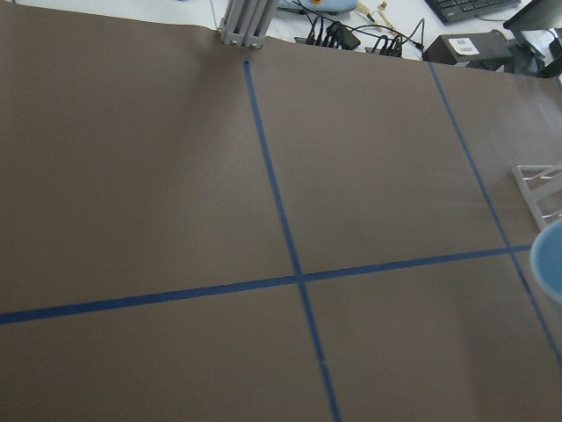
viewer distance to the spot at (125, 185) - 0.480 m
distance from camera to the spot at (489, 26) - 1.182 m
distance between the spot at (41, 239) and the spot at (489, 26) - 1.276 m
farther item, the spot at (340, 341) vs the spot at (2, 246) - the spot at (340, 341)
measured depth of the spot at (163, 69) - 0.567 m
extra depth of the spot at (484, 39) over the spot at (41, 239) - 0.588 m
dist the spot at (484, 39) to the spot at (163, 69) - 0.836 m
